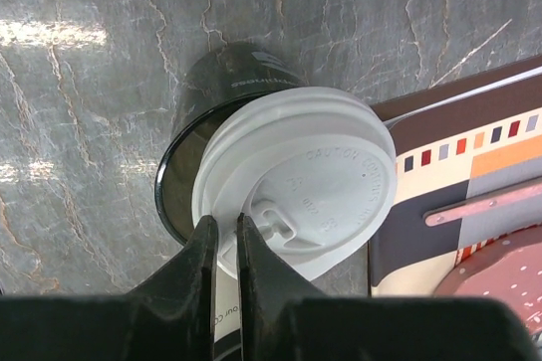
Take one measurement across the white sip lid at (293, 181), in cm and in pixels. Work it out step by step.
Actual size ~ 7.5 cm
Edges: (196, 178), (396, 186)
Size in the image = sqrt((396 - 196)**2 + (186 - 178)**2) = 200 px
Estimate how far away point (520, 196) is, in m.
0.326
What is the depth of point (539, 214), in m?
0.361
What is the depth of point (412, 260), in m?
0.368
